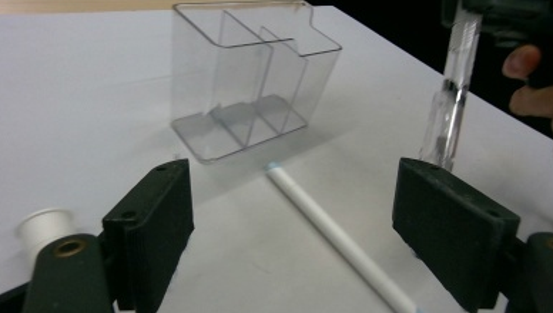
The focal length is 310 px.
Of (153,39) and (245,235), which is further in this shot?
(153,39)

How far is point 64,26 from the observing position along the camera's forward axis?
1.103 feet

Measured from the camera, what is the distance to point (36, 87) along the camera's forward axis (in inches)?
10.22

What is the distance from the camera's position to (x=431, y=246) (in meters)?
0.09

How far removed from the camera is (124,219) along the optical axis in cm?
6.6

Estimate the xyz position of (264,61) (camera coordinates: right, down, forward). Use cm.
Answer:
(-0.8, -6.4, 20.8)

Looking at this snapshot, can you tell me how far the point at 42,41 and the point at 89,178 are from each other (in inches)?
7.70

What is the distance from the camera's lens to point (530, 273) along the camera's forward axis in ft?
0.20

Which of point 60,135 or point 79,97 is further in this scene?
point 79,97

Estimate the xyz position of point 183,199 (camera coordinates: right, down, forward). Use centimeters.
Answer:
(-2.8, 1.3, 9.2)

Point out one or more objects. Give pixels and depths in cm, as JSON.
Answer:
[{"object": "organizer", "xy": [252, 78], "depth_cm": 21.2}, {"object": "cap", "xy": [42, 228], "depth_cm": 15.7}, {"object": "marker", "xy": [338, 238], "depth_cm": 22.0}]

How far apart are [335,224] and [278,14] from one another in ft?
0.60

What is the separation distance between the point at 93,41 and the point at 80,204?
0.710ft

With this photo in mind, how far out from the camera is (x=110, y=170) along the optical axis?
8.69 inches

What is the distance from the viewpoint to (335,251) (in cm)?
22.3

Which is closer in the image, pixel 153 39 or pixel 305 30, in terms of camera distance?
pixel 305 30

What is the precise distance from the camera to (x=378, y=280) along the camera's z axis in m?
0.21

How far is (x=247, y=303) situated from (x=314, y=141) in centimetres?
17.0
